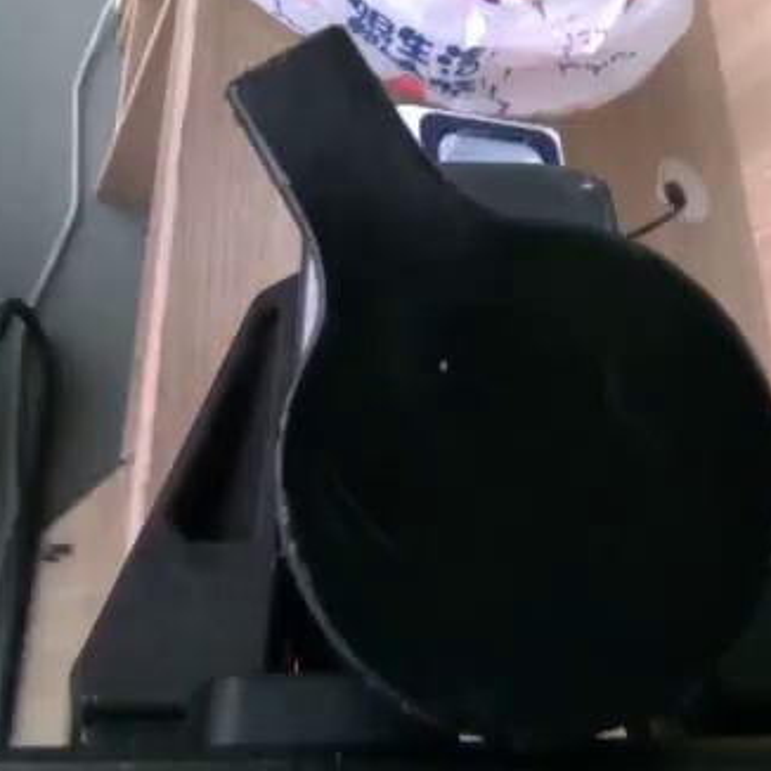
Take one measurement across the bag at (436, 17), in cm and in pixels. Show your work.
Actual size ≈ 27.6 cm
Opposite edges: (275, 17), (689, 17)
Size in the image = 689 - 275 = 414 px
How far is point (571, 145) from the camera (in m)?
0.570
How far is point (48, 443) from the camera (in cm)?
101.7
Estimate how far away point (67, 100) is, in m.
1.164
